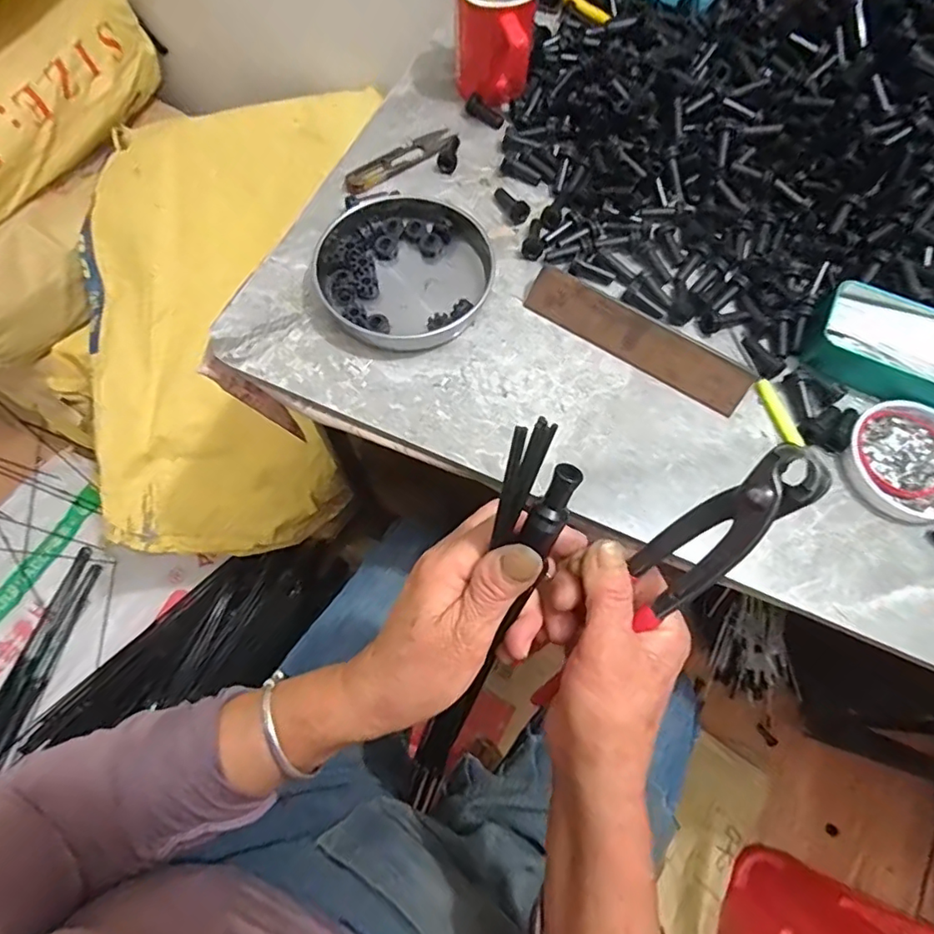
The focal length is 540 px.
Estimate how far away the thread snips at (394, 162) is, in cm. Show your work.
Opposite edges: (344, 187), (456, 135)
Actual span ≈ 11.3 cm
Apparent span = √((456 - 344)² + (187 - 135)²) = 123 px
Distance from the camera = focal length × actual span / apparent span = 540 × 11.3 / 123 = 49.6 cm
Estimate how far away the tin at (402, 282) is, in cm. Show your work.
Opposite edges: (310, 273), (494, 273)
Actual span ≈ 15.0 cm
Apparent span = 494 - 310 = 184 px
Distance from the camera = focal length × actual span / apparent span = 540 × 15.0 / 184 = 44.0 cm
